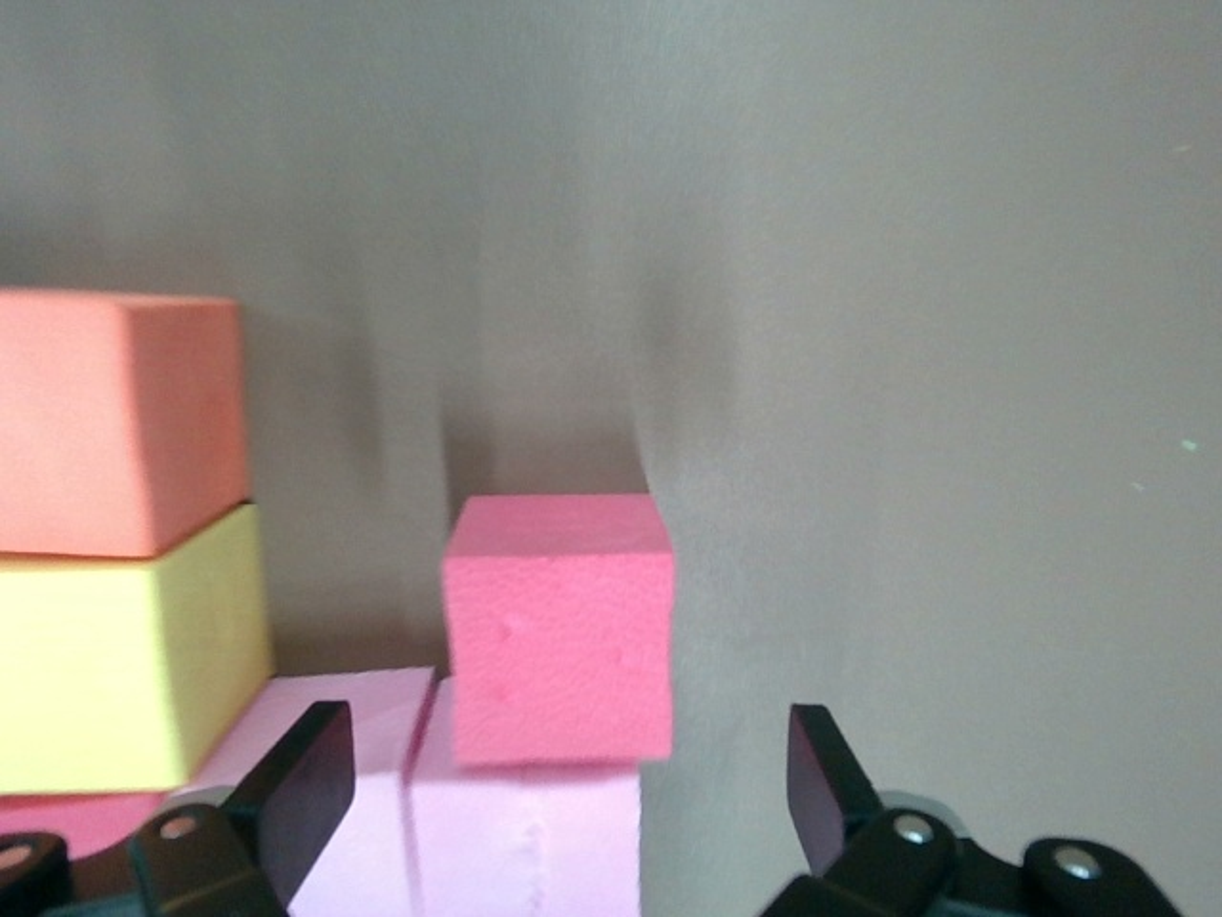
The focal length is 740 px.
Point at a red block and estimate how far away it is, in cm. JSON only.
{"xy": [558, 621], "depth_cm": 18.3}
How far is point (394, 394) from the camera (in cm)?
23.3
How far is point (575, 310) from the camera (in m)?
0.231
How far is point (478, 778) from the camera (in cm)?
19.8
